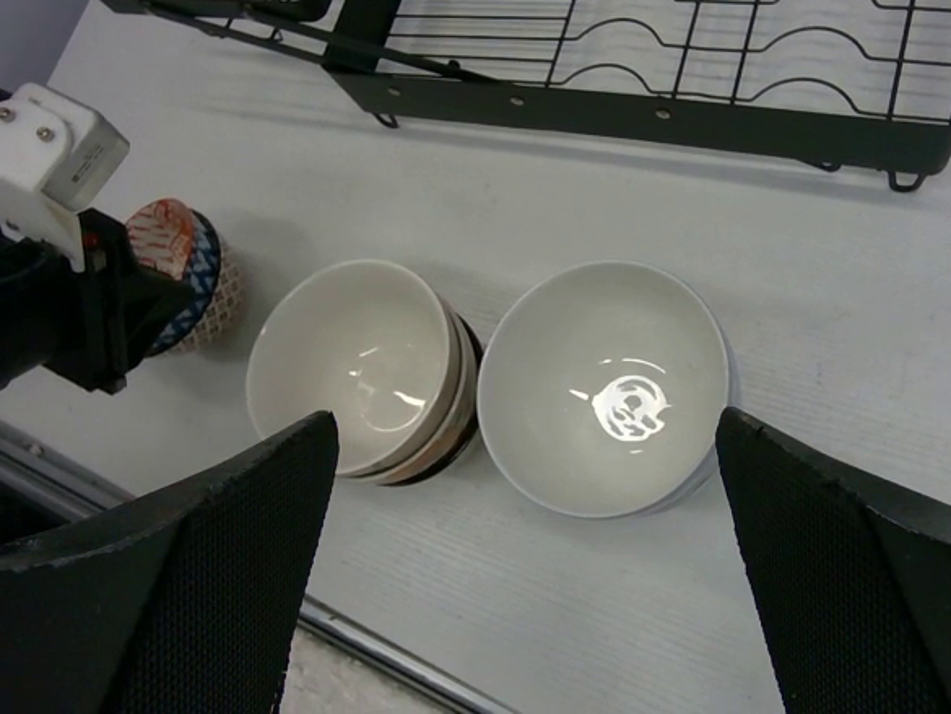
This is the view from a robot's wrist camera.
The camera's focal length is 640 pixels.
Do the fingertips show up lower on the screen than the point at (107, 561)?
no
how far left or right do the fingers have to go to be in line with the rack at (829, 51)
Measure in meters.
0.188 m to the right
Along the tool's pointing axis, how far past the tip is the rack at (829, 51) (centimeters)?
about 31.1 cm
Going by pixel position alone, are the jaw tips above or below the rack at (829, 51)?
below
